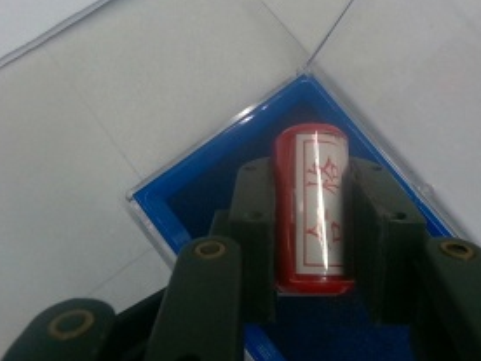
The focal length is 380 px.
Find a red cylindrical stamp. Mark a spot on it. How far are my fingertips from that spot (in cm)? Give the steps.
Where the fingertips would meet: pixel (306, 190), depth ≈ 11.2 cm
Red cylindrical stamp: pixel (311, 147), depth ≈ 9.9 cm
Forward = object depth - fingertip depth = 9.9 - 11.2 = -1.3 cm
Right of the fingertips ≈ 0.0 cm
Down from the fingertips ≈ -1.2 cm
Straight-line distance = √(forward² + right² + down²) = √((-1.3)² + 0.0² + (-1.2)²) = 1.8 cm
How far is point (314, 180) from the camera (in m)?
0.096
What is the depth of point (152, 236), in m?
0.144
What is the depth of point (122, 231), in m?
0.146
